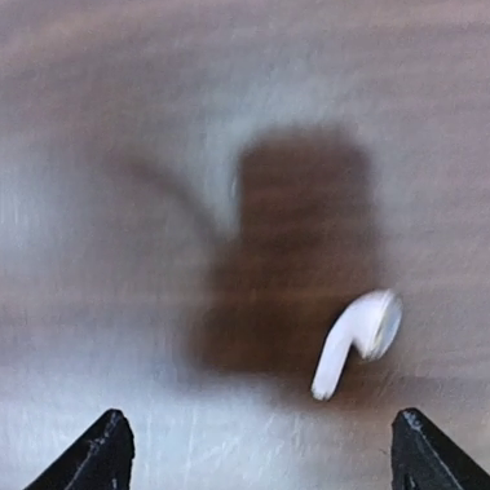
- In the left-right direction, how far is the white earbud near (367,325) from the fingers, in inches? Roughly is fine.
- Right: 1 inch.
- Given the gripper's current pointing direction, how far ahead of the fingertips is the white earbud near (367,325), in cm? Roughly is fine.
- Approximately 3 centimetres.
